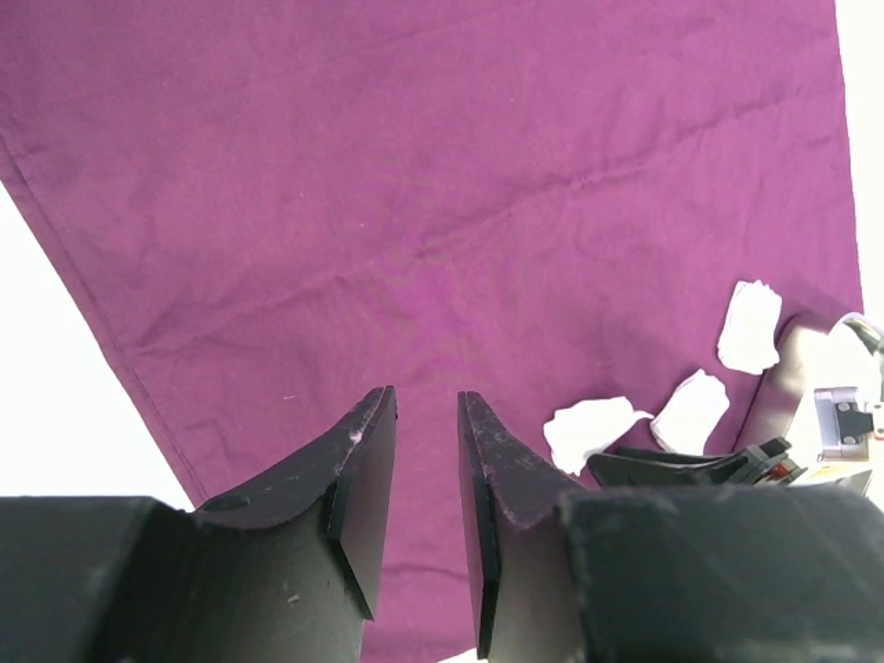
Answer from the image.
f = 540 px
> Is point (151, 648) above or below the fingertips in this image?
below
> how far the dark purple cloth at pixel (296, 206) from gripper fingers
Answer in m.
about 0.210 metres
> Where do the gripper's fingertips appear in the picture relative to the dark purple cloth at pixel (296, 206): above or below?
below
